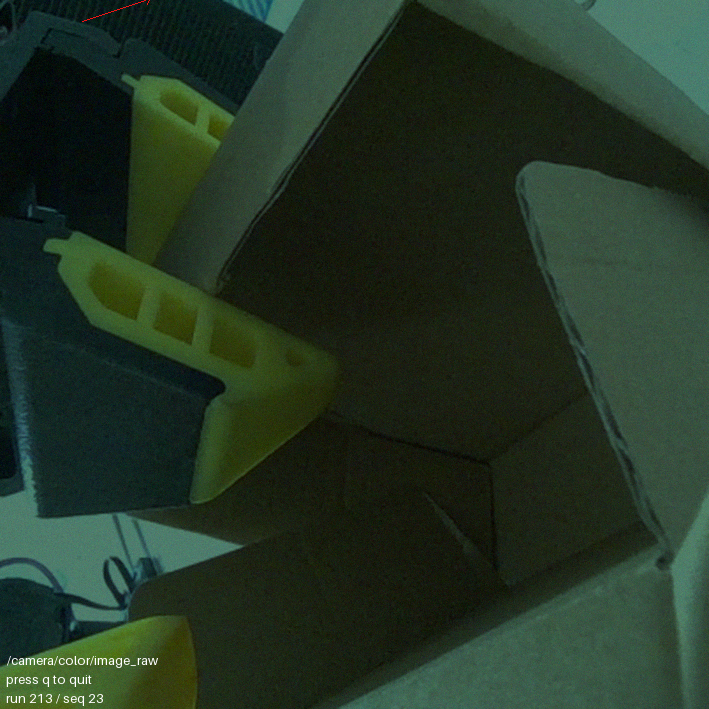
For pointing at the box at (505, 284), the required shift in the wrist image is up.
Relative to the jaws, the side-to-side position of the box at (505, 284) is 38 mm right.
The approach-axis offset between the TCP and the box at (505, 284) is 110 mm.
